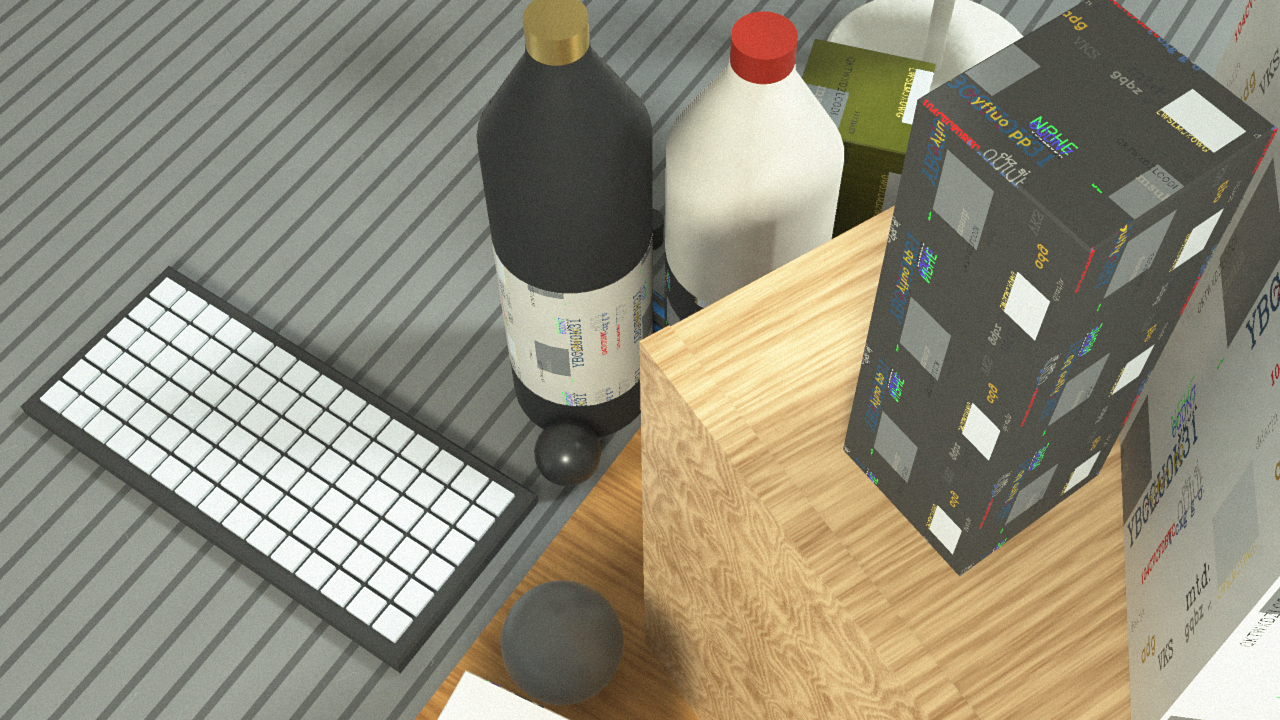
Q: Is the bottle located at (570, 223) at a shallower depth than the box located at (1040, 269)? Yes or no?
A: No.
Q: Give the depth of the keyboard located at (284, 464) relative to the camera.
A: Around 89.2 centimetres.
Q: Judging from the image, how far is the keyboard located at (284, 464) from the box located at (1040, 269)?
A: Approximately 59.8 centimetres.
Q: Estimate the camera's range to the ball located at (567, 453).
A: Somewhere near 87.1 centimetres.
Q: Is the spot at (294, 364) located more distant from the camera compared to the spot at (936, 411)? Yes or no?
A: Yes.
